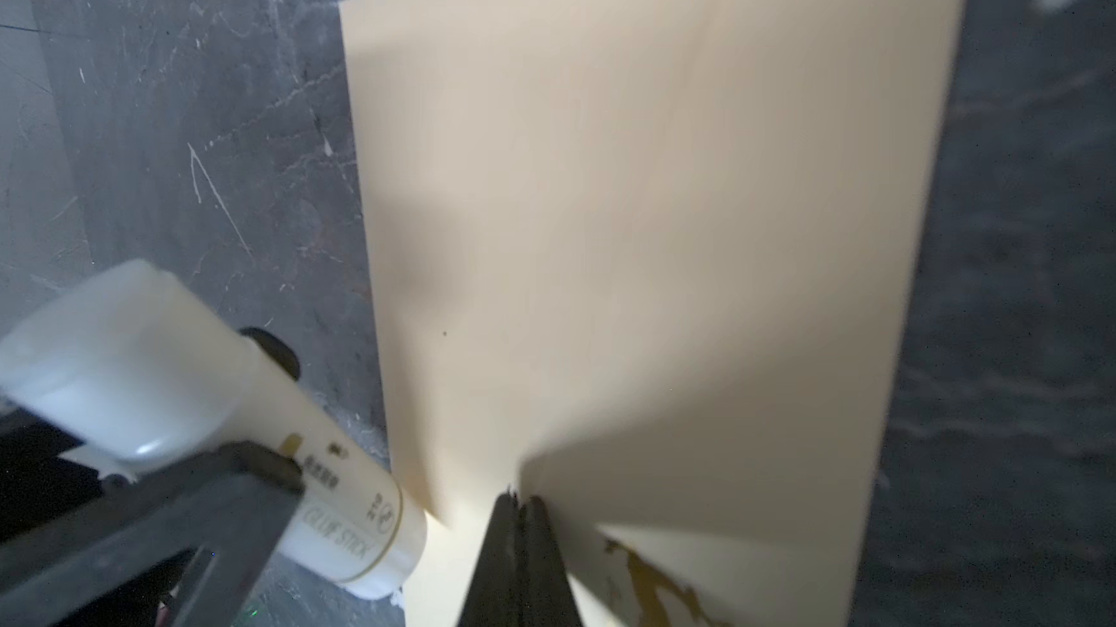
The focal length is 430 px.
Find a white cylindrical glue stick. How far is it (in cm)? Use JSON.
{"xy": [123, 362], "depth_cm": 5.9}
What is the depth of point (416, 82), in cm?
9.4
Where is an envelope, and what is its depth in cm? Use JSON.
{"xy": [646, 95], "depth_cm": 6.5}
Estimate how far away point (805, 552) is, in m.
0.06
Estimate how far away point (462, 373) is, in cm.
10.3
